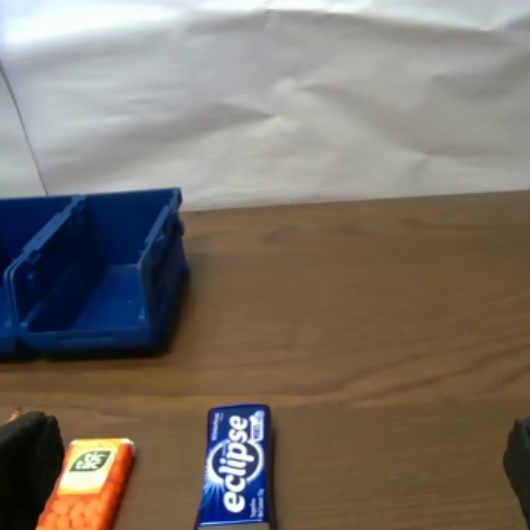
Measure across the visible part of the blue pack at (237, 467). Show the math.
Real size ≈ 3.6 cm
Endpoints: (205, 467), (271, 467)
Size in the image = 271 - 205 = 66 px
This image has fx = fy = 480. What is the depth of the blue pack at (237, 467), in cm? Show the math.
Distance = focal length * real size / size in the image = 480 * 3.6 / 66 = 26.2 cm
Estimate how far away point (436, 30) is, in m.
0.522
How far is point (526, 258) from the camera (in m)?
0.475
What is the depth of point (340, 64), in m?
0.534
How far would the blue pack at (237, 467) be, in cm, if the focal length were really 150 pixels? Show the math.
Distance = focal length * real size / size in the image = 150 * 3.6 / 66 = 8.2 cm
